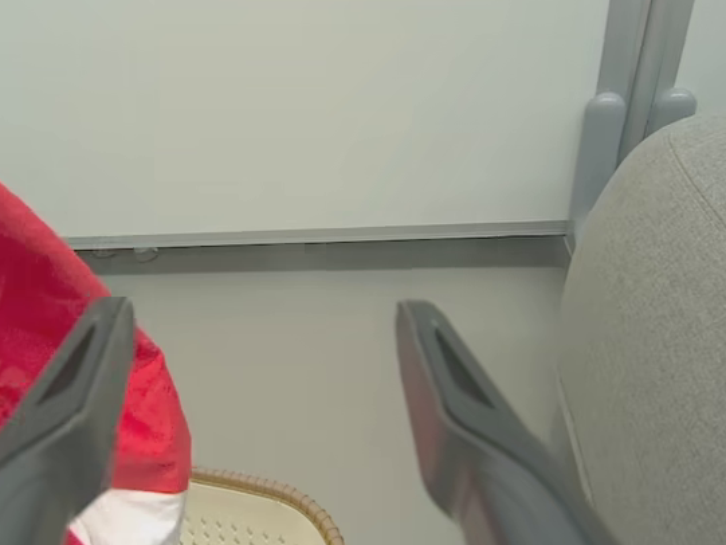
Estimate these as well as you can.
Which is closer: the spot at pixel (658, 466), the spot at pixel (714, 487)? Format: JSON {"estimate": "spot at pixel (714, 487)"}
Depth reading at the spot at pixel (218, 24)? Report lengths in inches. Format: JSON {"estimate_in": 27.3}
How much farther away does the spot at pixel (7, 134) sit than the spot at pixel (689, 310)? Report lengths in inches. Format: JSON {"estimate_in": 15.7}
